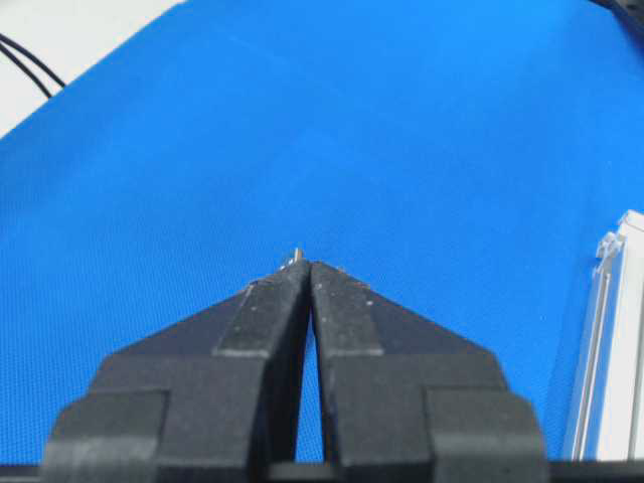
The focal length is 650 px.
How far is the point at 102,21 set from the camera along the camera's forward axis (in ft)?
1.328

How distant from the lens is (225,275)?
10.45 inches

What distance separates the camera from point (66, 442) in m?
0.065

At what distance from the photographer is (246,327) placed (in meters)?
0.097

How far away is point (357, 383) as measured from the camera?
7.5 cm

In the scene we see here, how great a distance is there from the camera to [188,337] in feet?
0.297

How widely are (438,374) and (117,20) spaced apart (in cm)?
39.4

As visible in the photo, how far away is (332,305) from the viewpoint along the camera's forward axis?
109mm

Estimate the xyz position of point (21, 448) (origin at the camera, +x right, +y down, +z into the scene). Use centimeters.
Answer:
(-9.6, 6.4, 21.2)

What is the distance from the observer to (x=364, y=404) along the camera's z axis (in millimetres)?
72

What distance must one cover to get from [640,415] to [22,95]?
13.03 inches

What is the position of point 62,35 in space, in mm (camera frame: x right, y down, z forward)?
(-152, -128, 388)

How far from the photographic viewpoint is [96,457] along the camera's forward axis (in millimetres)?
64

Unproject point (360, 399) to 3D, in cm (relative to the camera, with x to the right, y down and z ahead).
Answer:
(0.5, 1.6, 7.2)

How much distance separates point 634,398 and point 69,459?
0.241 metres
